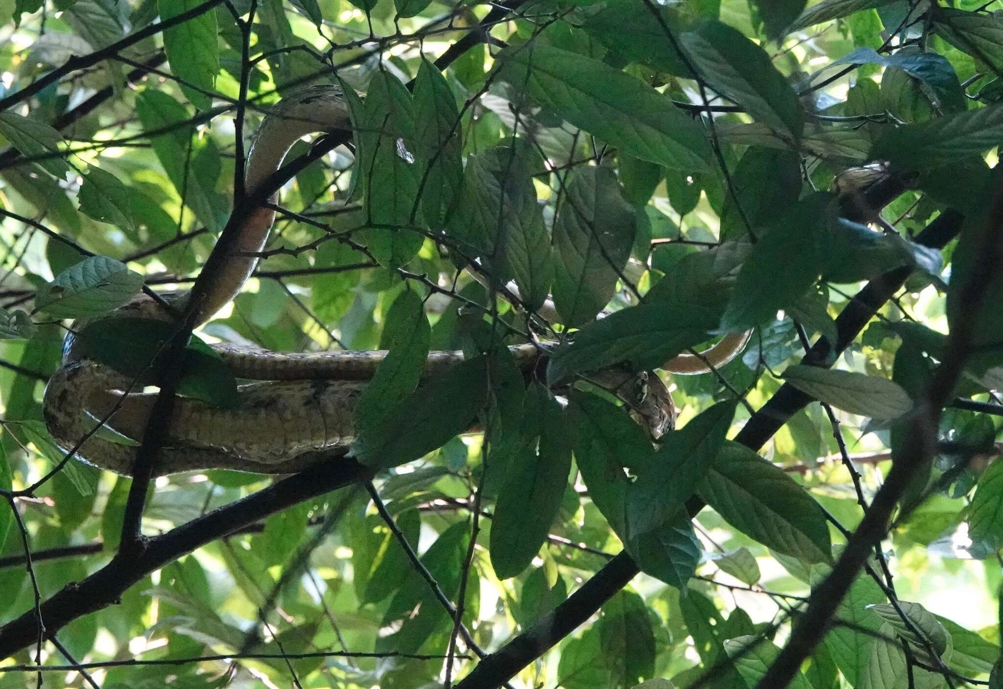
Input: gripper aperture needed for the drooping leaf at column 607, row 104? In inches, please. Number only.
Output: 1.7
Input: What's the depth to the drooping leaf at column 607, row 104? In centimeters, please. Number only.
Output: 87.2
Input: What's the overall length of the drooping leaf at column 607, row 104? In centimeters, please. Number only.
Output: 15.0
